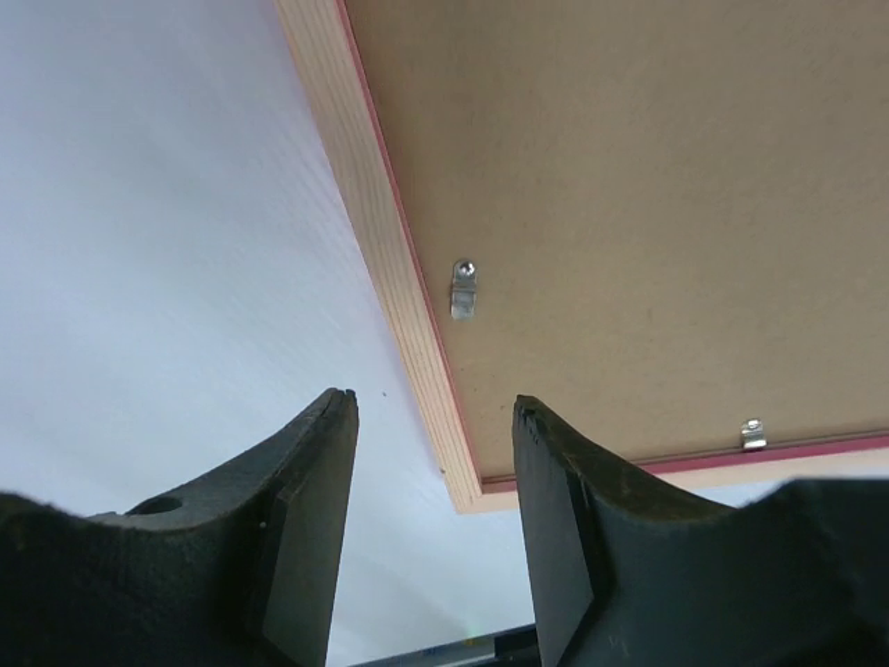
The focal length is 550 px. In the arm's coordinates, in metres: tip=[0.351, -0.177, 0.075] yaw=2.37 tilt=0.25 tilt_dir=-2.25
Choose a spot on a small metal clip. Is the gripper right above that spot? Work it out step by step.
Small metal clip: pixel (464, 270)
Where the gripper would land: (437, 306)
Gap right in the image ~ 0.008 m
Gap up in the image ~ 0.015 m
Image right, in the arm's axes = (cos(yaw), sin(yaw)) = (cos(2.37), sin(2.37)) = (-0.717, 0.697)
Image up, in the arm's axes = (-sin(yaw), cos(yaw)) = (-0.697, -0.717)
Move = gap right * image right + gap up * image up = 0.008 * (-0.717, 0.697) + 0.015 * (-0.697, -0.717) = (-0.016, -0.005) m
Target = tip + move = (0.351, -0.177) + (-0.016, -0.005) = (0.335, -0.182) m
Distance to move = sqrt((-0.016)**2 + (-0.005)**2) = 0.017 m
Lined up (within 0.02 m)? 0.017 < 0.02, so yes
